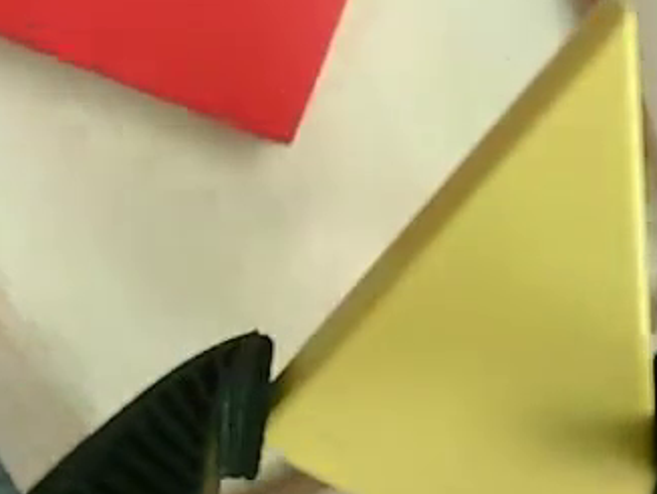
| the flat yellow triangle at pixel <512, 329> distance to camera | 4.2 in |
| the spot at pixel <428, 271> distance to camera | 4.2 in |
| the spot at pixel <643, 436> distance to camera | 4.3 in |
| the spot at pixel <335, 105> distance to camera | 5.4 in |
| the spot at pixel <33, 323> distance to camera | 5.6 in |
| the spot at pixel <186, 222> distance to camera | 5.6 in |
